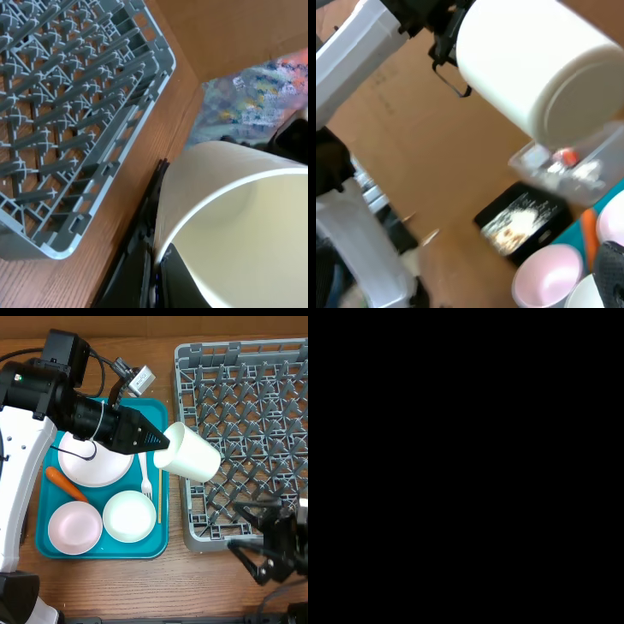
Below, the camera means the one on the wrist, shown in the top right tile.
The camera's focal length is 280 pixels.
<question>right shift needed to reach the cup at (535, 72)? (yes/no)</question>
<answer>Yes.</answer>
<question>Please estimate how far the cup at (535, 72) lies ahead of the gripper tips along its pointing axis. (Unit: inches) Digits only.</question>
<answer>2.6</answer>
